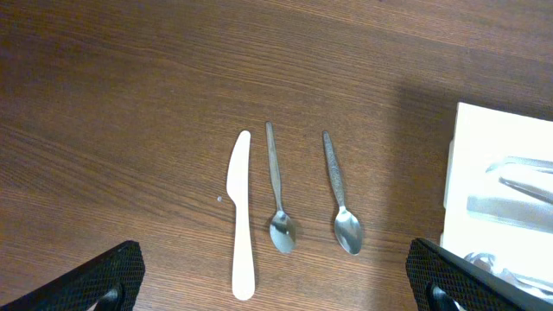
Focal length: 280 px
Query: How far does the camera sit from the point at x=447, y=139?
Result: About 0.325 meters.
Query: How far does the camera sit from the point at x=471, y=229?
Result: About 0.302 meters.
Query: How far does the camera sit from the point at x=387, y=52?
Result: About 0.343 meters.
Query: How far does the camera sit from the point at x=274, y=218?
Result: About 0.297 meters.
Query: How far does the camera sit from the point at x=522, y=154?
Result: About 0.307 meters.
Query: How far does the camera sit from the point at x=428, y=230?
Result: About 0.304 meters.
